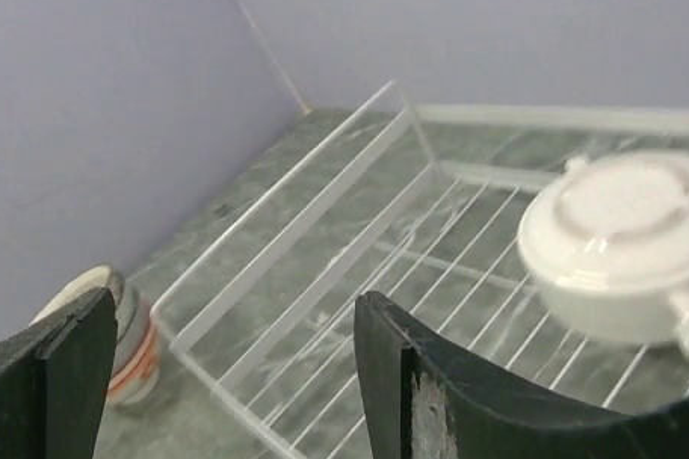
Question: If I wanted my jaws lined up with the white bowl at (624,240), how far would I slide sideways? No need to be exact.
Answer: right by 7 inches

